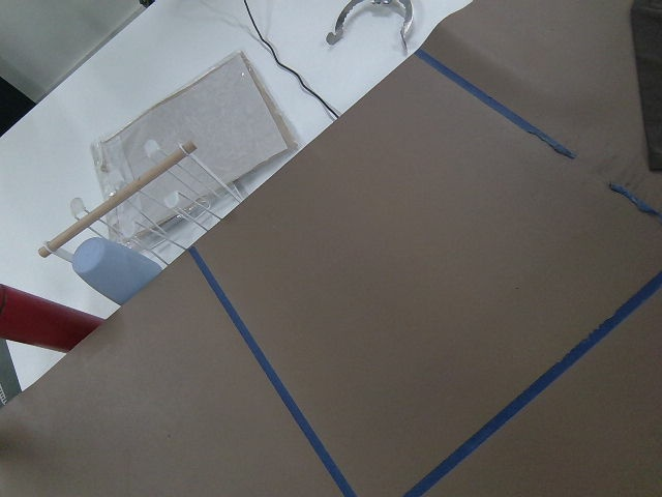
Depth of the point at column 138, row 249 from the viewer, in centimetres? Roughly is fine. 79 centimetres
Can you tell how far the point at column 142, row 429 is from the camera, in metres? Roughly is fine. 0.57 metres
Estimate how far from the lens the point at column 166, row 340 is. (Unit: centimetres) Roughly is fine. 60 centimetres
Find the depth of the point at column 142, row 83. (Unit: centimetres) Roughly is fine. 97 centimetres
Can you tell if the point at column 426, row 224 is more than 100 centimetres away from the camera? No
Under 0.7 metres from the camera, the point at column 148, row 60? No
